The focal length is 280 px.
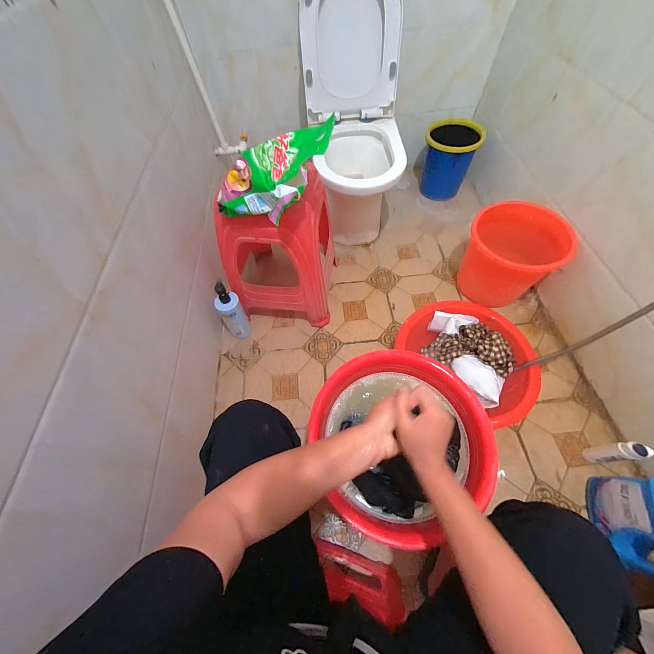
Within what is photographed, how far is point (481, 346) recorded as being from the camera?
852 millimetres

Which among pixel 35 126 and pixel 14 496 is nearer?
pixel 14 496

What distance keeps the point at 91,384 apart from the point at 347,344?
2.511ft

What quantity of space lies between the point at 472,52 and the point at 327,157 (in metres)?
0.747

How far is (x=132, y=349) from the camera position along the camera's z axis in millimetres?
548

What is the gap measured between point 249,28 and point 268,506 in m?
1.528

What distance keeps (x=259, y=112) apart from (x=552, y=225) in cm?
127.1

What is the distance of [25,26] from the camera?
43.1 cm

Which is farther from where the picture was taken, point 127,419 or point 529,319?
point 529,319

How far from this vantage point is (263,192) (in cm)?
66.1

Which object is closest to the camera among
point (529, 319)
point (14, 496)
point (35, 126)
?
point (14, 496)

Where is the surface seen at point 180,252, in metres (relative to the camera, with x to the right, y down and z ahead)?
(-0.453, -0.231, 0.852)

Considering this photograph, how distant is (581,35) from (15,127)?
1.408 m

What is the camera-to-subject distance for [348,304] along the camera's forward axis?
1.148 metres

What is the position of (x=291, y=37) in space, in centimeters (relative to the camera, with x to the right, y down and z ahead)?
(-14.0, -113.1, 107.7)

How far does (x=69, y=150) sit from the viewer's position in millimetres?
493

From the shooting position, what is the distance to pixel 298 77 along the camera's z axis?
1.185 metres

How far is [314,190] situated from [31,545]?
2.928ft

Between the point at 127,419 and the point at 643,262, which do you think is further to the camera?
the point at 643,262

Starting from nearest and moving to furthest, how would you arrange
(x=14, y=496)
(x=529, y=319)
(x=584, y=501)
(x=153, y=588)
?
1. (x=153, y=588)
2. (x=14, y=496)
3. (x=584, y=501)
4. (x=529, y=319)

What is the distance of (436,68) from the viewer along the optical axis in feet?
3.954

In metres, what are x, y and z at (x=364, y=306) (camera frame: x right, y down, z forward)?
(0.157, -0.085, 1.147)

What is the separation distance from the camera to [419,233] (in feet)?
4.338
